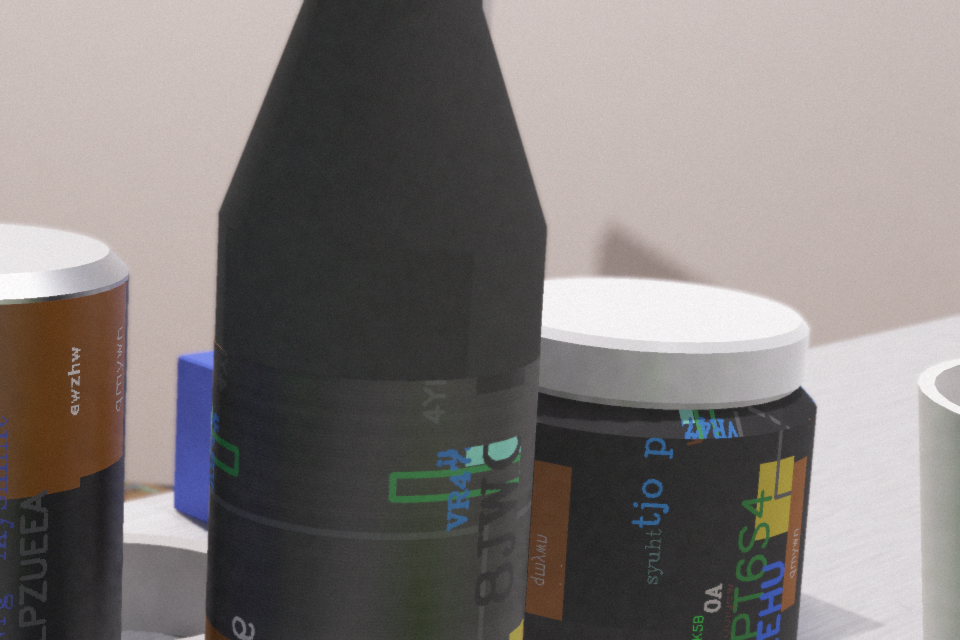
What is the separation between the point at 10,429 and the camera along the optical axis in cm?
42.1

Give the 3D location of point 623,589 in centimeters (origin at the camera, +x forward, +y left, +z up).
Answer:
(48.2, -3.1, -5.8)

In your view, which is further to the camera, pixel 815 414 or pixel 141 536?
pixel 141 536

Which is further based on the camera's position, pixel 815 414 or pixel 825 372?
pixel 825 372

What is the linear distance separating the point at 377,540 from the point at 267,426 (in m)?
0.03

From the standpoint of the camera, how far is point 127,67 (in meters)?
3.40

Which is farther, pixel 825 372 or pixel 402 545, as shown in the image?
pixel 825 372

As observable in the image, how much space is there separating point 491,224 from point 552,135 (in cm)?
298.9

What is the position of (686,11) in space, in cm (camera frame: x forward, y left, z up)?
(330.5, -30.7, 45.8)

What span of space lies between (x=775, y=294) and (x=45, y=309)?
3005 millimetres

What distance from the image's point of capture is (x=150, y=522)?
26.66 inches

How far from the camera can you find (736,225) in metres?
3.36

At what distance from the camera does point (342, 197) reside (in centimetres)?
37.8

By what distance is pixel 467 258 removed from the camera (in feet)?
1.25

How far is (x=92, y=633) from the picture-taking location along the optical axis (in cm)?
44.4

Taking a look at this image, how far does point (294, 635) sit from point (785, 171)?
300.0 centimetres

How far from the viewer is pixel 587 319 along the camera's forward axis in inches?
19.45

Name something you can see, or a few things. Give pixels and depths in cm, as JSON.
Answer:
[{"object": "jar", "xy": [668, 464], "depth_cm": 47.6}]
